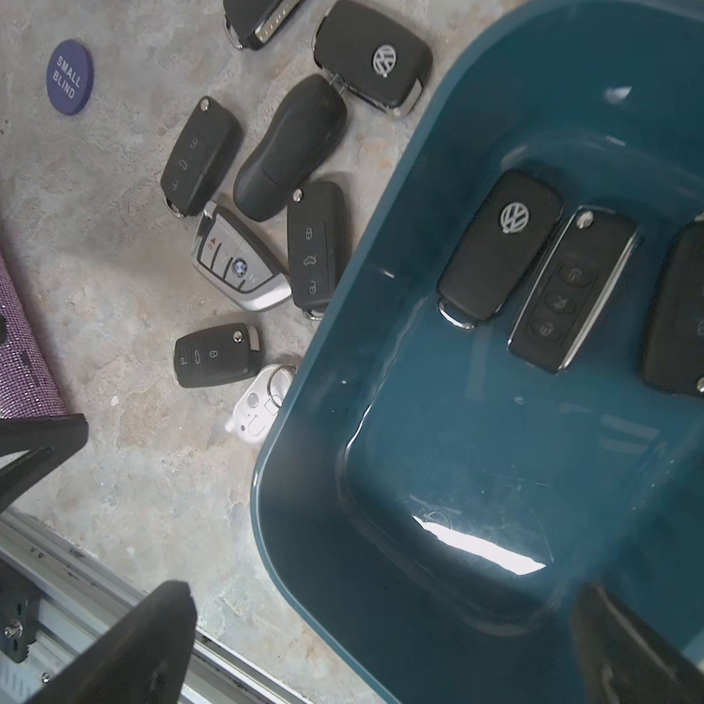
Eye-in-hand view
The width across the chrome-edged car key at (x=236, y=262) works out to 4 cm.
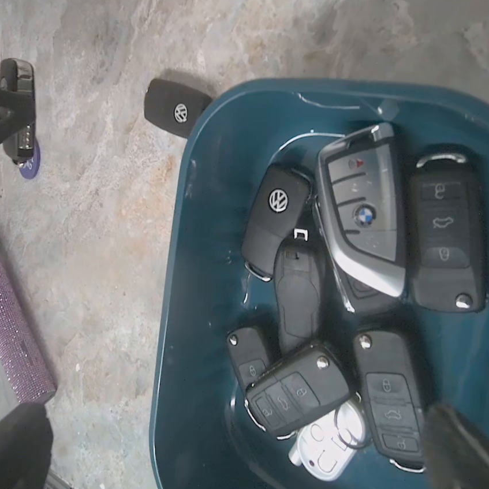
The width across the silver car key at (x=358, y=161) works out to 4 cm.
